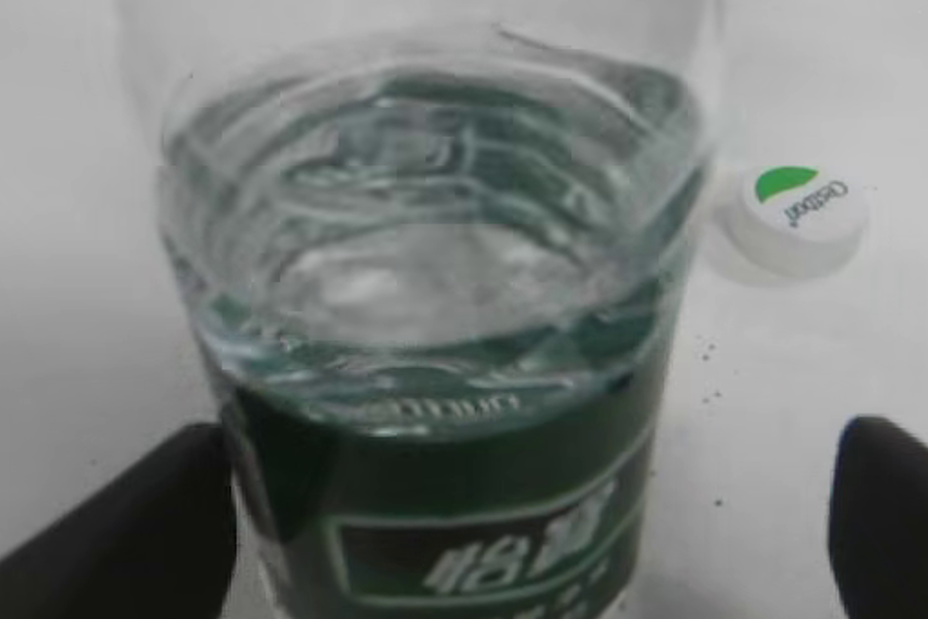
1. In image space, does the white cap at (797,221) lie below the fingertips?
No.
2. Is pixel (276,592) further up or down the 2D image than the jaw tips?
In the 2D image, pixel (276,592) appears further down.
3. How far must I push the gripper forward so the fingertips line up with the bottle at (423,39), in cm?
About 20.3 cm.
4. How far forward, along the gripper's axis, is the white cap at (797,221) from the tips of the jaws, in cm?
About 10.2 cm.
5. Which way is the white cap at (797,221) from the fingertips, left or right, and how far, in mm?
65 mm to the right, more or less.
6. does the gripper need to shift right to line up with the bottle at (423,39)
No.
